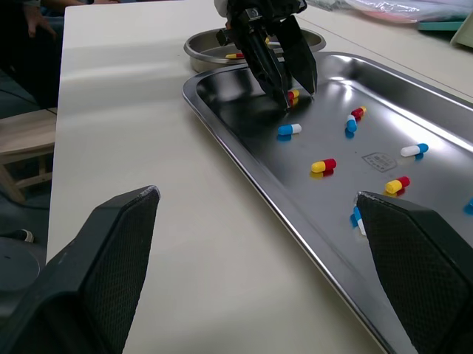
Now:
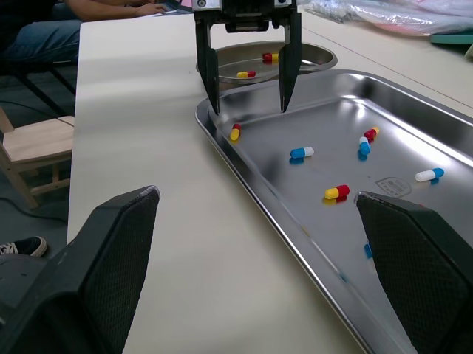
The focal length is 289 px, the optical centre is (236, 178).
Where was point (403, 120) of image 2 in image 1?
[389, 100]
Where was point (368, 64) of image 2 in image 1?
[356, 48]
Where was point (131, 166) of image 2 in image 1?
[117, 144]
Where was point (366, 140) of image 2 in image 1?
[353, 118]
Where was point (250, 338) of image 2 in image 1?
[237, 303]
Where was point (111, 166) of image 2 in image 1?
[98, 144]
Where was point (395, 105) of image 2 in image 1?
[382, 86]
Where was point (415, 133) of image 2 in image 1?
[401, 113]
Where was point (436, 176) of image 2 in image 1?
[420, 151]
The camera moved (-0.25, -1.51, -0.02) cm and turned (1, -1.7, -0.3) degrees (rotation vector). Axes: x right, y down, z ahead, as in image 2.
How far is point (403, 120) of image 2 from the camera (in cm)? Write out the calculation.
Match in image 1: (389, 100)
Lens distortion: small
With the camera's turn undone = (389, 100) rotated by (-1, 1.7, 0.3) degrees = (400, 105)
Shift in y = 105 - 120 = -15 px
Pixels from centre = 105 - 178 = -73 px
Depth = (focal length × move down - pixels from centre × move ahead) / shift = (289 × (-1.51) - (-73) × (-0.02)) / (-15) = (-436.39 - 1.46) / (-15) = -437.85 / (-15) = 29.2 cm
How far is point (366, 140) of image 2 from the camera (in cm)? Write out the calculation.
Match in image 1: (353, 118)
Lens distortion: small
With the camera's turn undone = (353, 118) rotated by (-1, 1.7, 0.3) degrees = (363, 123)
Shift in y = 123 - 140 = -17 px
Pixels from centre = 123 - 178 = -55 px
Depth = (focal length × move down - pixels from centre × move ahead) / shift = (289 × (-1.51) - (-55) × (-0.02)) / (-17) = (-436.39 - 1.1) / (-17) = -437.49 / (-17) = 25.7 cm
